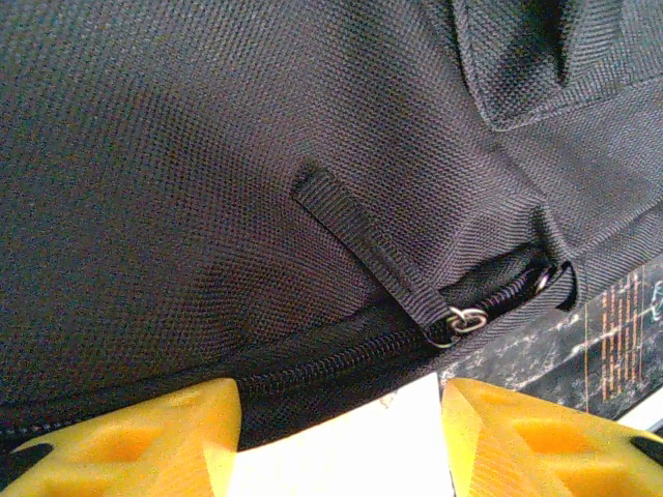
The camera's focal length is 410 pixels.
Q1. Give me the range from the camera to the point at (386,305).
(1) 0.248 m (2) 0.472 m (3) 0.130 m (4) 0.068 m
A1. 3

Q2. How much extra depth does the point at (591,372) have over the point at (385,261)?
(1) 0.114 m (2) 0.238 m
A2. 1

Q3. Say the depth of the point at (6,387).
(1) 0.583 m (2) 0.077 m (3) 0.151 m (4) 0.296 m
A3. 2

Q4. Need depth of the point at (473,483) from the camera.
(1) 0.075 m (2) 0.156 m
A4. 1

Q5. Which has the larger distance to the camera, the point at (251,355) or the point at (449,471)?
(1) the point at (449,471) (2) the point at (251,355)
A5. 1

